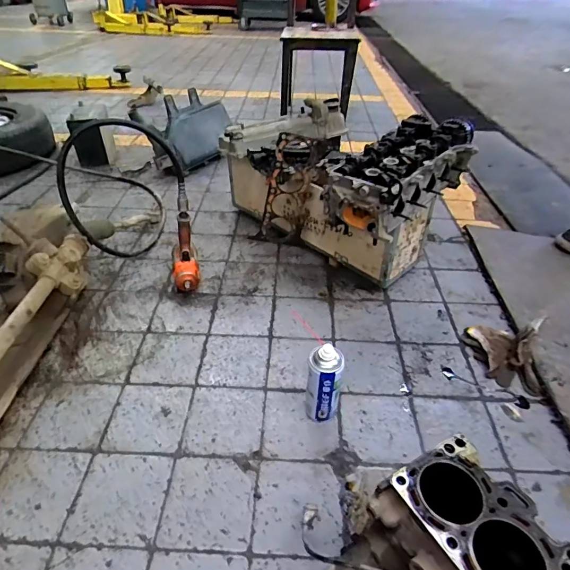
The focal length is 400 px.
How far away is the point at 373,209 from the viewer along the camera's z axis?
2.896 ft

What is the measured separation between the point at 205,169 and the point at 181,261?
76.1cm

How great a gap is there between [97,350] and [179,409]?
0.906 feet

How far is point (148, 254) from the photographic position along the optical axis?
49.61 inches

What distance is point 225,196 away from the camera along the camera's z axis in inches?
61.27

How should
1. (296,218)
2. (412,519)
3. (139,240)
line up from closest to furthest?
(412,519) < (296,218) < (139,240)

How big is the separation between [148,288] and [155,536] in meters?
0.649

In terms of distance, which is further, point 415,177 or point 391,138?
point 391,138

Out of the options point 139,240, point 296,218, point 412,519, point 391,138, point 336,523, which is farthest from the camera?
point 139,240

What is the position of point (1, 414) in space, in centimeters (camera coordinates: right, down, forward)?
(-56.6, 25.9, 80.5)

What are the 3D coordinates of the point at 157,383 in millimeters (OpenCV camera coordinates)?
(-280, 217, 883)

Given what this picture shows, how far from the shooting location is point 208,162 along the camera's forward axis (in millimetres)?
1785

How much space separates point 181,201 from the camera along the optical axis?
1076 mm

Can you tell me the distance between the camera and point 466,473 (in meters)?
0.486

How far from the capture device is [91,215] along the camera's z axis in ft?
4.700

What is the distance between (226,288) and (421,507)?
2.607ft

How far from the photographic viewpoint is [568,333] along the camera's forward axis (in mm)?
989

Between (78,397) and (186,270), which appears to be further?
(186,270)

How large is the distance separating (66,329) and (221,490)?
578 millimetres

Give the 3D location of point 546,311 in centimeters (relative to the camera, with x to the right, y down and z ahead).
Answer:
(68.9, 6.9, 106.1)

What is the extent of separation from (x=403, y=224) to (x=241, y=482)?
0.711 m

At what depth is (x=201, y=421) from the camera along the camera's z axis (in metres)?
0.809
